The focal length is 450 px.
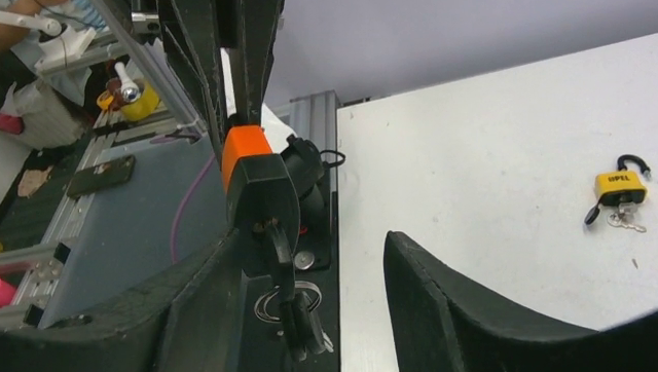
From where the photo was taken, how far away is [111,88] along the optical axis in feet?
3.280

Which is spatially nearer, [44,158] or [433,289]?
[433,289]

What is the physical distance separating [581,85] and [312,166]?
0.451m

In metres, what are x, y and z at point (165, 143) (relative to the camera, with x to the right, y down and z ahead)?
(-0.341, -0.089, 0.922)

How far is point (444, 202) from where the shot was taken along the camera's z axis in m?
0.632

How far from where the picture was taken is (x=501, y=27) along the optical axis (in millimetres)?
761

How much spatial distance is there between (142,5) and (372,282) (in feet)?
1.478

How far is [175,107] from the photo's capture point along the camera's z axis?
859mm

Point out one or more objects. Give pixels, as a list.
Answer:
- key ring (288, 304)

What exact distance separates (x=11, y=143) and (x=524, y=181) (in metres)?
2.807

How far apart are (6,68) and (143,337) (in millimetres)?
2765

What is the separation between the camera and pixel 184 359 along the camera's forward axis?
0.088m

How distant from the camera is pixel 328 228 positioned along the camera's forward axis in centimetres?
65.4

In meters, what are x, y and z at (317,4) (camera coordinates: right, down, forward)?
(-0.019, -0.298, 0.731)

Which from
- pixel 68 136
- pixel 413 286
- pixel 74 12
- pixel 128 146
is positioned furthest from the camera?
pixel 68 136

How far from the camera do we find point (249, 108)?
0.651 ft

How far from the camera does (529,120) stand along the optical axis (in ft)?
2.237

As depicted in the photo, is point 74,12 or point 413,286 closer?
point 413,286
